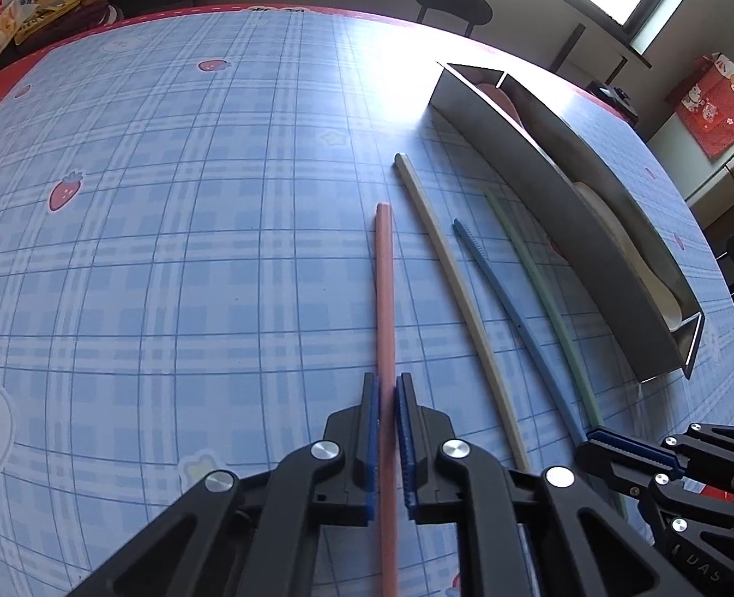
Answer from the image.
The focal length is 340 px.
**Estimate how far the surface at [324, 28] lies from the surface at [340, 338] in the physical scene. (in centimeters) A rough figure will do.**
Estimated: 35 centimeters.

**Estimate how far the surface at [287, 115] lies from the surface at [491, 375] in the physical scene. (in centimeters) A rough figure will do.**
Estimated: 19 centimeters.

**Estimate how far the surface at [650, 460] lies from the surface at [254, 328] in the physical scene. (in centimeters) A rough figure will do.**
Estimated: 19 centimeters.

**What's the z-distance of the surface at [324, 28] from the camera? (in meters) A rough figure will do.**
0.29 meters from the camera.

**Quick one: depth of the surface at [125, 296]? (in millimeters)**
Estimated at 119 millimeters.

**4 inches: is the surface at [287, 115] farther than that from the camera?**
Yes.

